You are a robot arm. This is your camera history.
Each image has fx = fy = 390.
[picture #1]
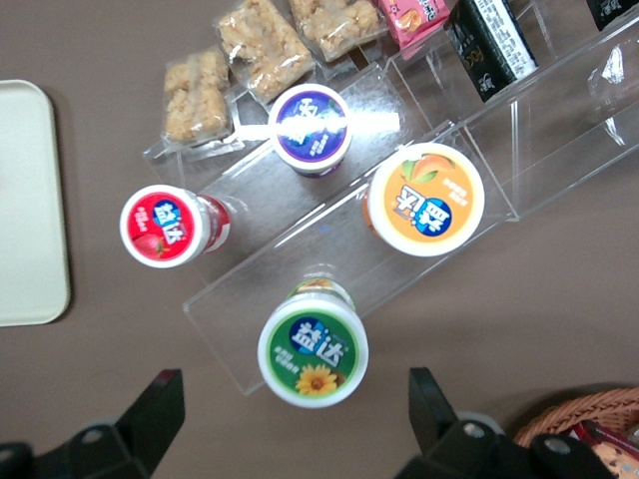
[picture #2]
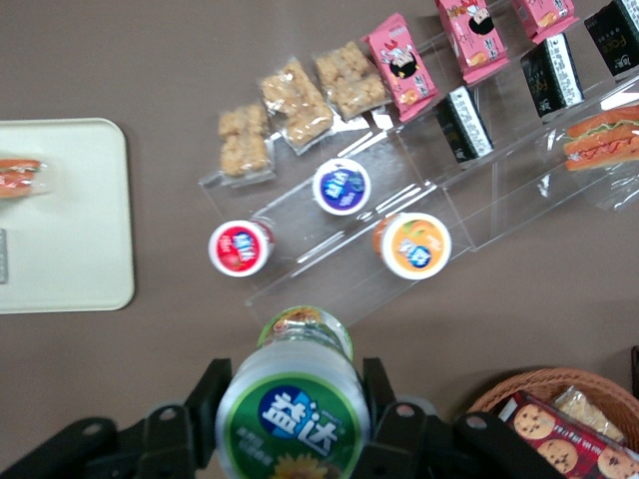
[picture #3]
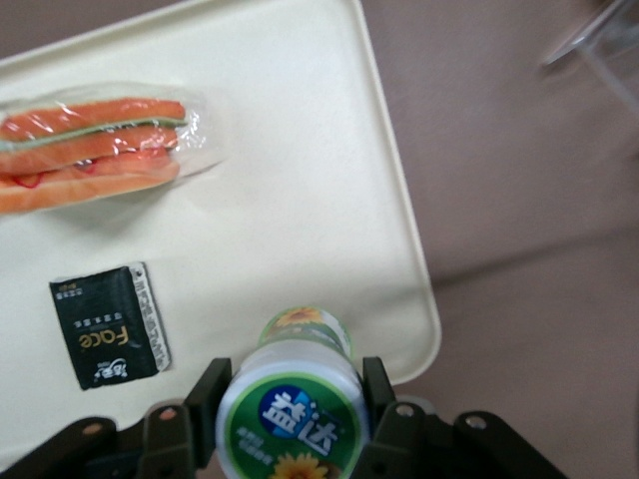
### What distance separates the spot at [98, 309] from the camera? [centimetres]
Roughly 25.0 cm.

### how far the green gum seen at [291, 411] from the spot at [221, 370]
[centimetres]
Roughly 2.9 cm.

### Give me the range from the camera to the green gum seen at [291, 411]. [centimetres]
Roughly 12.9 cm.

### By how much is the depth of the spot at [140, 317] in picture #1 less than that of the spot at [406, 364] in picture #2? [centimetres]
12.5 cm.

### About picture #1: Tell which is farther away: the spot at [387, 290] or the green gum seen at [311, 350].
The spot at [387, 290].

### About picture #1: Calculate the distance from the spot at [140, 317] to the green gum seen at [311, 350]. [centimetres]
Roughly 31.2 cm.

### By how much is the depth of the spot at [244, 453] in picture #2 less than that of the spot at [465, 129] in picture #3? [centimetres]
11.7 cm.

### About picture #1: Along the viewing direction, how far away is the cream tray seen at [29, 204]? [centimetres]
Roughly 42.5 cm.

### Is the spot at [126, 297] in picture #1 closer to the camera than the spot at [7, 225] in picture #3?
No.

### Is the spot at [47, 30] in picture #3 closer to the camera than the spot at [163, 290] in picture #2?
Yes.

